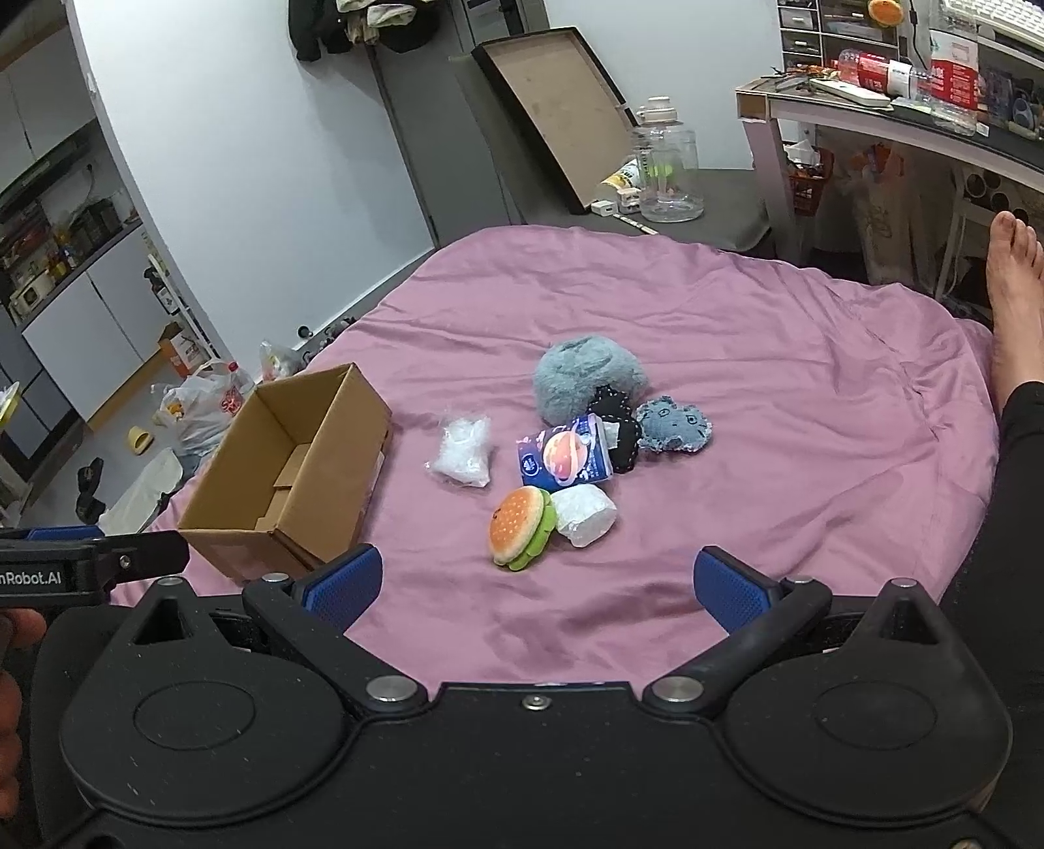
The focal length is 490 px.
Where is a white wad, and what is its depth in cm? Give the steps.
Position in the image: (584, 516)
Edges: (556, 523), (615, 506)
Apparent span = sqrt((615 - 556)^2 + (523 - 506)^2) = 61 px
True span: about 4.5 cm
Depth = focal length * true span / apparent span = 490 * 4.5 / 61 = 36.1 cm
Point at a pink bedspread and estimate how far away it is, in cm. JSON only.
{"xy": [751, 366], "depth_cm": 44.8}
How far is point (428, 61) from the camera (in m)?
1.207
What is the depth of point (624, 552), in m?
0.347
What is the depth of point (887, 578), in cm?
27.5
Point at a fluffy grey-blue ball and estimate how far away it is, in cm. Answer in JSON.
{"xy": [588, 376], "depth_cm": 40.4}
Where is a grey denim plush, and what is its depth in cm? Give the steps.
Position in the image: (673, 425)
Edges: (636, 424), (711, 426)
Apparent span = sqrt((711 - 636)^2 + (426 - 424)^2) = 75 px
True span: about 6.5 cm
Depth = focal length * true span / apparent span = 490 * 6.5 / 75 = 42.5 cm
